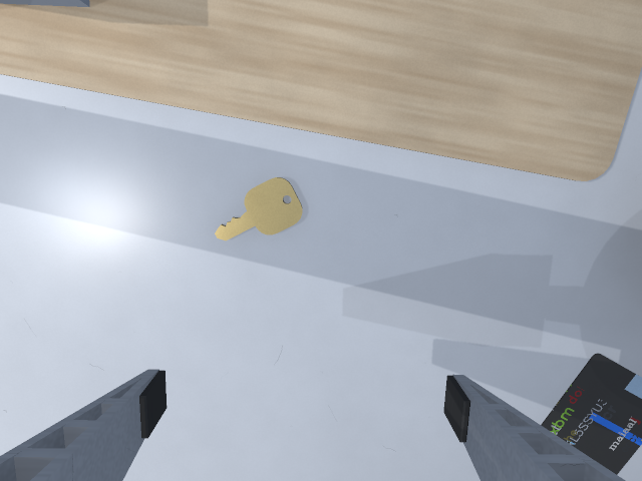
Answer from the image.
* **nearer item, the card at (601, 413) vs point (419, 22):** point (419, 22)
* **nearer item, point (293, 439) vs point (363, 84):** point (363, 84)
* **the key at (265, 210) depth value (centimeters):** 18.1
* **point (336, 115) range from camera (centimeters):** 17.6
* **point (280, 345) distance from viewpoint (centimeters):** 19.8
* **point (318, 220) distance from lens (centimeters):** 18.6
